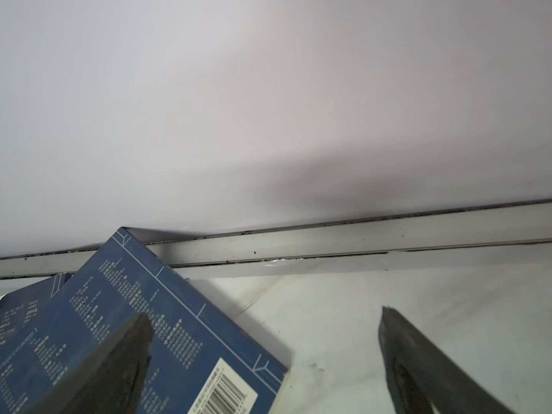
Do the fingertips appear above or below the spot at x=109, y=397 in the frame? above
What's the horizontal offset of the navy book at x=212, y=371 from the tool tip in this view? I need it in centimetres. 2.8 to the left
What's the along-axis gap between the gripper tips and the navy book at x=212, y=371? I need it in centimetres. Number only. 3.1
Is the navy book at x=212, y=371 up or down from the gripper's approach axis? down
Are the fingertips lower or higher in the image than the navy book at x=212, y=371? higher
